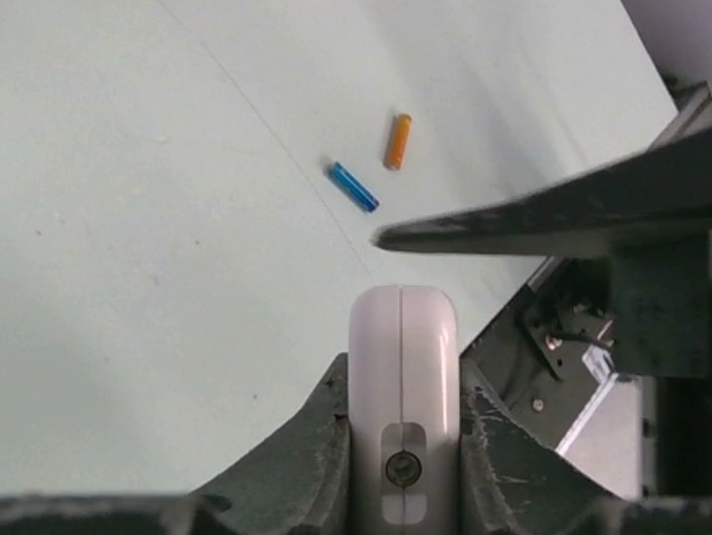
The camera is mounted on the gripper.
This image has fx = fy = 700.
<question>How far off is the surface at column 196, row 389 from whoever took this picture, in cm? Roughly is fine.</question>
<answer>43 cm.</answer>
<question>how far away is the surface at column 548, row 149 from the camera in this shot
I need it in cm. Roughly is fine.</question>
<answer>62 cm.</answer>
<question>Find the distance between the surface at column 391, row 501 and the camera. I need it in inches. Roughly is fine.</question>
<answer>4 in.</answer>
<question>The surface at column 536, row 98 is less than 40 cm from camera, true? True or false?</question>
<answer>False.</answer>
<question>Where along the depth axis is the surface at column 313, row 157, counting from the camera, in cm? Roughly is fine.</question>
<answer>49 cm.</answer>
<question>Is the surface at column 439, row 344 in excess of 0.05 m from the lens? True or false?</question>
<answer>True.</answer>
